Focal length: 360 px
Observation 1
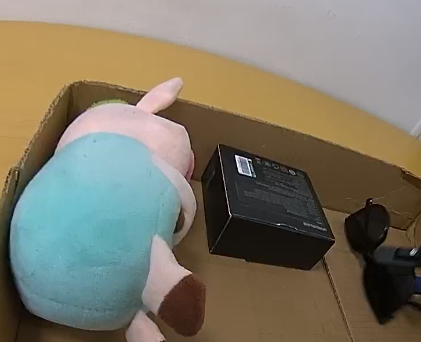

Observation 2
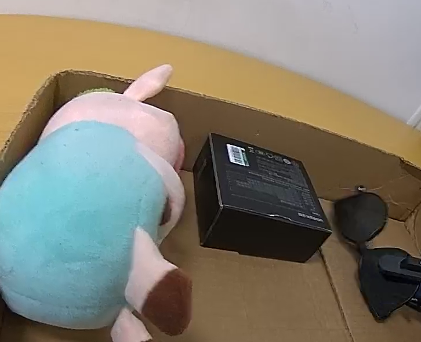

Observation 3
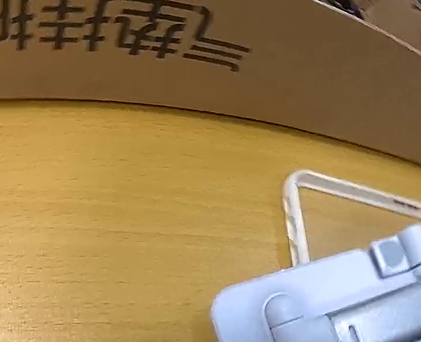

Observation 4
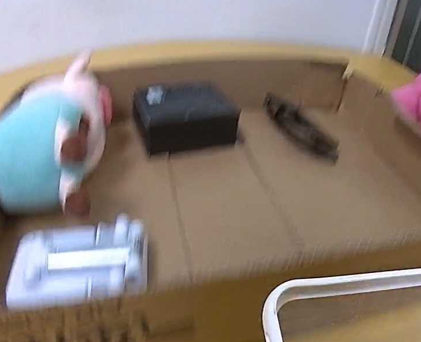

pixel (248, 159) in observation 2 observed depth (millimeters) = 310
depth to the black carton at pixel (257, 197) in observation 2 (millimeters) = 273
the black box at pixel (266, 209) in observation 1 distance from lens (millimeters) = 281
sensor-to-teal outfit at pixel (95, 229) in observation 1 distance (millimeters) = 157
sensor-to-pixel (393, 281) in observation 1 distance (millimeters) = 282
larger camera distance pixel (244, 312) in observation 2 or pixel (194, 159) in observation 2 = pixel (194, 159) in observation 2
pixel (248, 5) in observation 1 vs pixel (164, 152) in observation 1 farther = pixel (248, 5) in observation 1
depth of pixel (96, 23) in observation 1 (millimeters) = 684
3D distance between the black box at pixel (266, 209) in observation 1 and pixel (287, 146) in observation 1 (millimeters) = 97
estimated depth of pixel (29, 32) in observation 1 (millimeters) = 589
